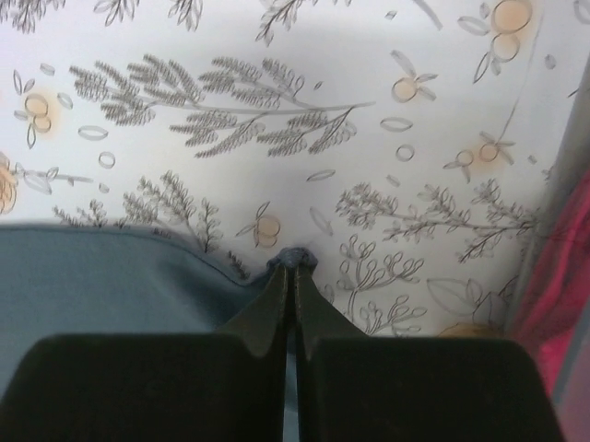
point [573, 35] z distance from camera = 12.5 centimeters
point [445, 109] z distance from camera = 13.3 centimeters
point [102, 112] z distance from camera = 13.8 centimeters
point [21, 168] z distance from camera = 14.6 centimeters
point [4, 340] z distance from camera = 16.4 centimeters
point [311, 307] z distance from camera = 9.7 centimeters
